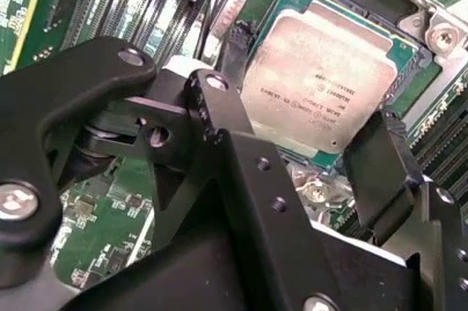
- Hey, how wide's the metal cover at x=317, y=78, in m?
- around 0.043 meters
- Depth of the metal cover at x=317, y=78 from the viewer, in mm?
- around 142 millimeters
